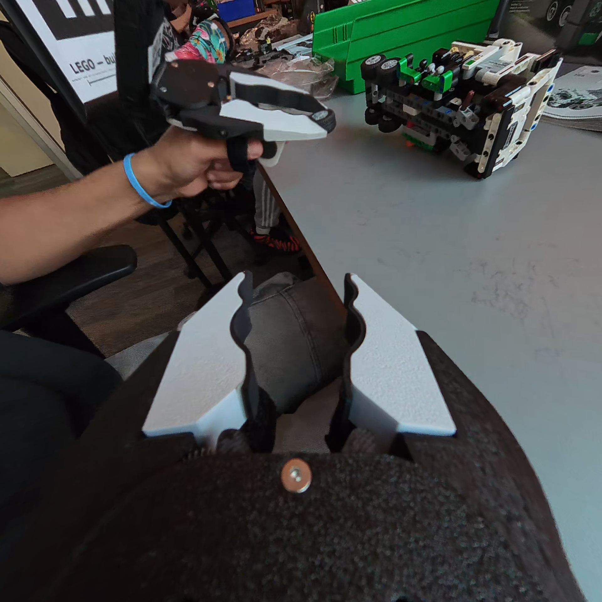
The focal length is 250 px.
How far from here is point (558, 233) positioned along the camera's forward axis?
20.2 centimetres

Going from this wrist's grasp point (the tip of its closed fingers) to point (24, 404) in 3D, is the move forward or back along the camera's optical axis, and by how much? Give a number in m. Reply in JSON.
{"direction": "forward", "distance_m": 0.047}

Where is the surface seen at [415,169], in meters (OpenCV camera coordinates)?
(0.134, -0.154, 0.295)

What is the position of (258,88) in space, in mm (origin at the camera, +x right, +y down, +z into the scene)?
(-42, -211, 251)

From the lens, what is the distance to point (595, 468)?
116 mm

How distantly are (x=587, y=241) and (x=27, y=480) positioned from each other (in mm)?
437

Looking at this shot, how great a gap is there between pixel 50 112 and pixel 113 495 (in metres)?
3.702

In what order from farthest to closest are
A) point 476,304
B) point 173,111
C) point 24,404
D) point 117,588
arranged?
point 173,111
point 24,404
point 476,304
point 117,588

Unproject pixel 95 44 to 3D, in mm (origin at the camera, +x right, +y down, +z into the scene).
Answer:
(-323, -402, 397)

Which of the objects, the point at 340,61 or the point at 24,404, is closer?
the point at 24,404

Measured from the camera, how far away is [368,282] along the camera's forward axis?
206 millimetres

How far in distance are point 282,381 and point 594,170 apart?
15.21 inches

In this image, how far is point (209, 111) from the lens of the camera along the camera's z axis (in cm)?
22.8

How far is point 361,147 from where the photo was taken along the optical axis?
354mm

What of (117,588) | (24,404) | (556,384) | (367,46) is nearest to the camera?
(117,588)

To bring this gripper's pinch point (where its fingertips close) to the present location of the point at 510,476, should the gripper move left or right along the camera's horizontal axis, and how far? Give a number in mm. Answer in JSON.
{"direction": "right", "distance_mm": 45}

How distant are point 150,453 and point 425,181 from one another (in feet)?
1.064

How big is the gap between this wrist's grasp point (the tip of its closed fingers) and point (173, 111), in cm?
21.0

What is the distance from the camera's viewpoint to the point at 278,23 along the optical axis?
121.9 centimetres

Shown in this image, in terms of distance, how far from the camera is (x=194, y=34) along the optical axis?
753 millimetres

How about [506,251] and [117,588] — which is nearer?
[117,588]

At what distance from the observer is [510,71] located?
0.218 m

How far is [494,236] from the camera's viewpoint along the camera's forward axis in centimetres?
21.2

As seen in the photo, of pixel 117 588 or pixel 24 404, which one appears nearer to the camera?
pixel 117 588

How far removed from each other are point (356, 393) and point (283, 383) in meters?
0.266

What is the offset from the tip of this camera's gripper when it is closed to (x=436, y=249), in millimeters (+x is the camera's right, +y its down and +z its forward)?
(116, -29, 62)

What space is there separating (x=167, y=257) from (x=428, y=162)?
1.555 metres
